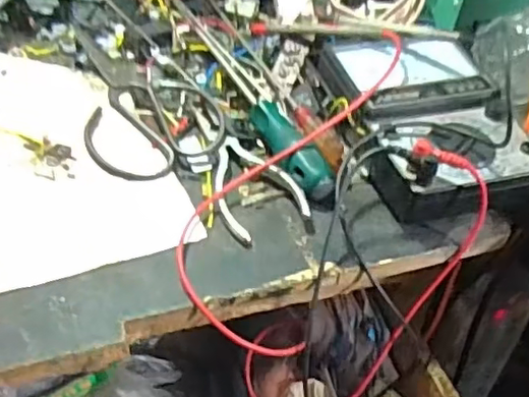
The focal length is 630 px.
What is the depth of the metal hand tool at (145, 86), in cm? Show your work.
Edge pixels: (77, 42), (222, 113)
Real size across the line of sight ≈ 13.0 cm
Apparent size = sqrt((222 - 77)^2 + (113 - 42)^2) = 161 px
Depth = focal length * real size / apparent size = 630 * 13.0 / 161 = 50.9 cm
